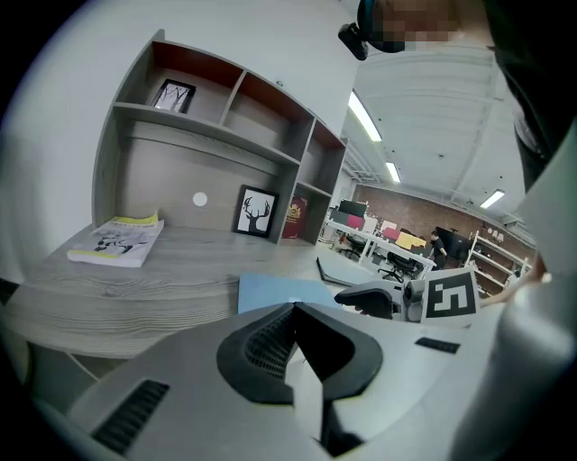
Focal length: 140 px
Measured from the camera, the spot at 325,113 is 23.7 in away.
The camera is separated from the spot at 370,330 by 2.3 in.
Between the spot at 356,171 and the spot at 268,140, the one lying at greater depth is the spot at 356,171.
